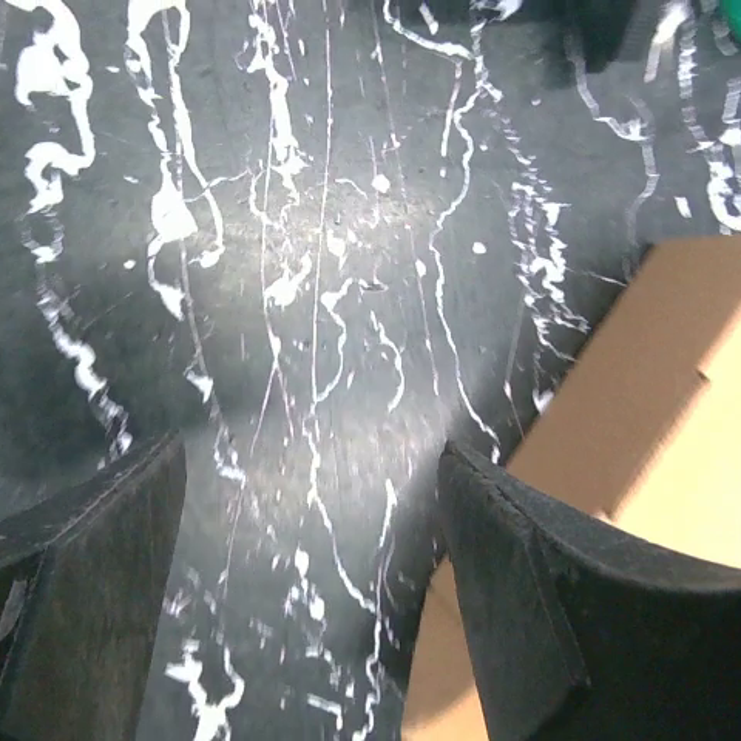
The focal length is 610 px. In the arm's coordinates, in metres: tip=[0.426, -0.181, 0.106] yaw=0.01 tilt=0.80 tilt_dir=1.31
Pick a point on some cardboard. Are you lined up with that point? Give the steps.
Cardboard: at (678, 433)
Going straight down, the gripper lands at: (251, 400)
Error right in the picture ~ 0.136 m
Error up in the picture ~ -0.006 m
Picture right, in the arm's axes = (cos(yaw), sin(yaw)) = (cos(0.01), sin(0.01)) = (1.000, 0.010)
Picture up, in the arm's axes = (-sin(yaw), cos(yaw)) = (-0.010, 1.000)
Move = error right * picture right + error up * picture up = 0.136 * (1.000, 0.010) + (-0.006) * (-0.010, 1.000) = (0.136, -0.005) m
Target = tip + move = (0.426, -0.181) + (0.136, -0.005) = (0.562, -0.186) m
Distance to move = sqrt(0.136**2 + (-0.005)**2) = 0.136 m
Lined up (within 0.02 m)? 0.136 >= 0.02, so no
